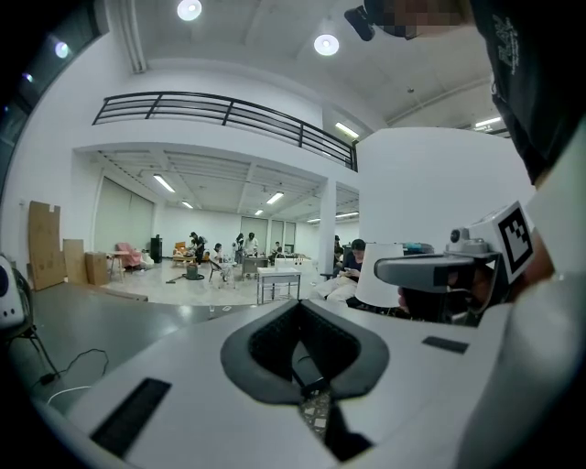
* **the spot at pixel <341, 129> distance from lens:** 470.2 cm
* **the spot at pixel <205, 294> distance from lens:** 267.3 cm
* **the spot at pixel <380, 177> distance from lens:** 273.0 cm
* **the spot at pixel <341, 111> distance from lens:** 320.2 cm
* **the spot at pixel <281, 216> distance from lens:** 562.3 cm
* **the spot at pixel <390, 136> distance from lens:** 242.6 cm
